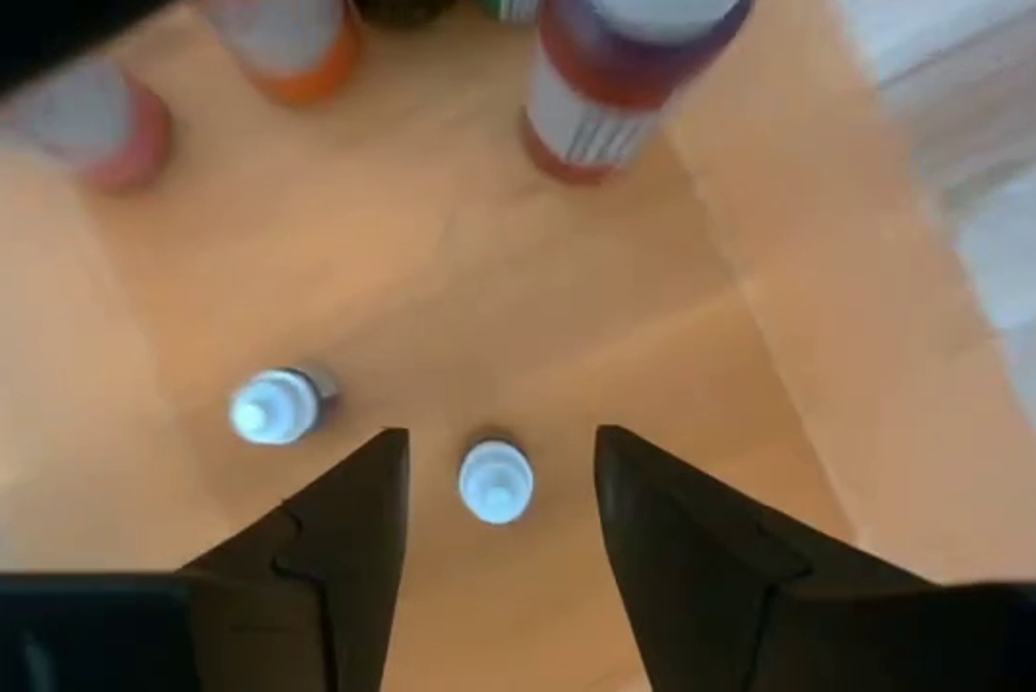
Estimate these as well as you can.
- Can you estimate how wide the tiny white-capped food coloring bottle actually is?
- 17 mm
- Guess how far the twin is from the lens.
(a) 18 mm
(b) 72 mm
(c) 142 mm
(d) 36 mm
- c
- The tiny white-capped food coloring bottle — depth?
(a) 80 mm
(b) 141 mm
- b
